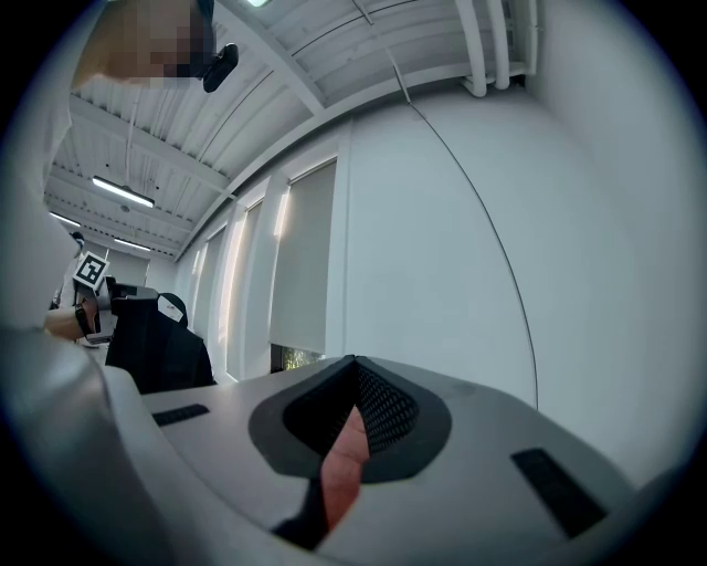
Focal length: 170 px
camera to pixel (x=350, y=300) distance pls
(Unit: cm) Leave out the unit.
75.1
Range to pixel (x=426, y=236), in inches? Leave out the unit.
25.4
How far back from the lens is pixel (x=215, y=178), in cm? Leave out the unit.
170.6
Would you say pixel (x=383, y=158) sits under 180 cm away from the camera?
yes
